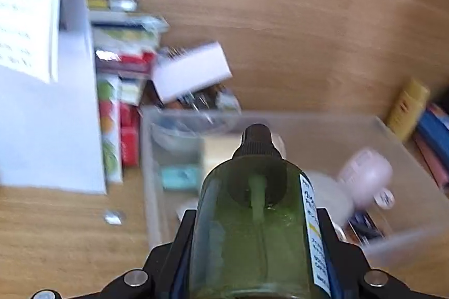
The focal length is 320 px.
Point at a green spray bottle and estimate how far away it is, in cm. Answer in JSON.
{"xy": [257, 254], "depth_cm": 7.5}
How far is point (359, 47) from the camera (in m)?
0.40
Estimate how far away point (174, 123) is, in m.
0.28
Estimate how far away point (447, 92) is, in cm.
44.7
